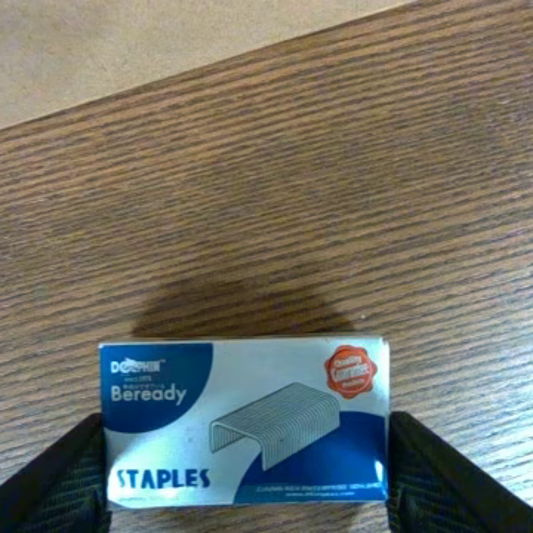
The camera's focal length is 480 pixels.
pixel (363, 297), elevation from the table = 0.0 centimetres.
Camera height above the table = 10.4 centimetres.
